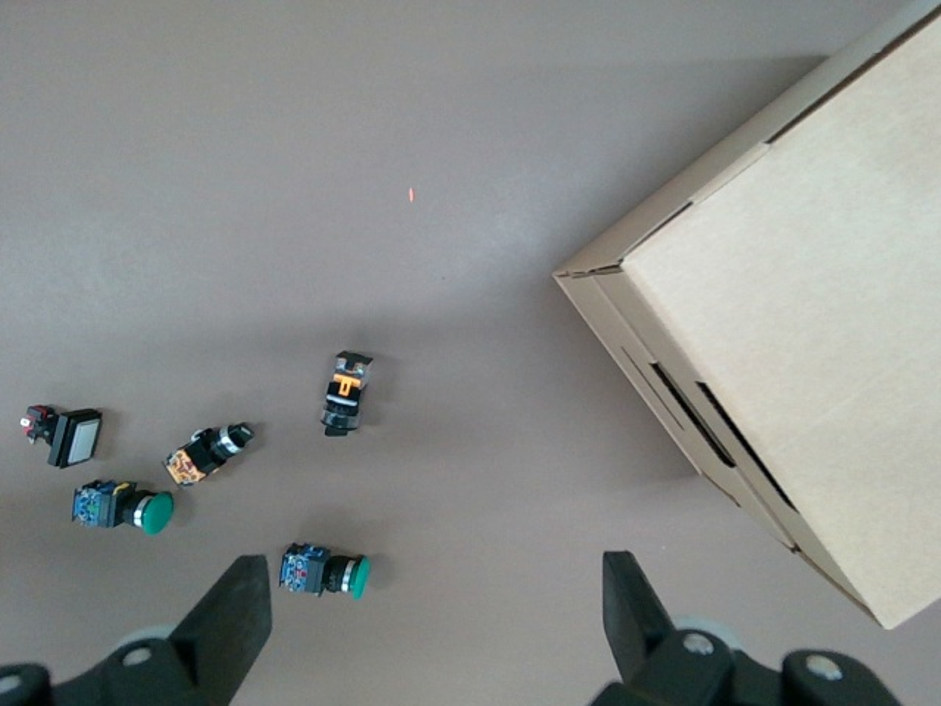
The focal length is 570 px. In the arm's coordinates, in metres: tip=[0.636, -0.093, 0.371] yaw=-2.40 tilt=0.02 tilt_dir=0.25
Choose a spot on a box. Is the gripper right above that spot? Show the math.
Box: pixel (778, 353)
Spot straight below the gripper: (466, 377)
Error right in the image ≈ 0.159 m
Error up in the image ≈ 0.045 m
Image right, in the arm's axes = (cos(yaw), sin(yaw)) = (cos(-2.40), sin(-2.40)) = (-0.737, -0.675)
Image up, in the arm's axes = (-sin(yaw), cos(yaw)) = (0.675, -0.737)
Move = error right × image right + error up × image up = 0.159 × (-0.737, -0.675) + 0.045 × (0.675, -0.737) = (-0.087, -0.140) m
Target = tip + move = (0.636, -0.093) + (-0.087, -0.140) = (0.549, -0.233) m
Distance to move = √((-0.087)² + (-0.140)²) = 0.165 m
Lined up (within 0.02 m)? 0.165 ≥ 0.02, so no
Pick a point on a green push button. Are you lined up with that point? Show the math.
Green push button: pixel (327, 569)
Spot straight below the gripper: (466, 377)
Error right in the image ≈ -0.135 m
Error up in the image ≈ -0.180 m
Image right, in the arm's axes = (cos(yaw), sin(yaw)) = (cos(-2.40), sin(-2.40)) = (-0.737, -0.675)
Image up, in the arm's axes = (-sin(yaw), cos(yaw)) = (0.675, -0.737)
Move = error right × image right + error up × image up = -0.135 × (-0.737, -0.675) + (-0.180) × (0.675, -0.737) = (-0.022, 0.224) m
Target = tip + move = (0.636, -0.093) + (-0.022, 0.224) = (0.614, 0.131) m
Distance to move = √((-0.022)² + 0.224²) = 0.225 m
Lined up (within 0.02 m)? 0.225 ≥ 0.02, so no
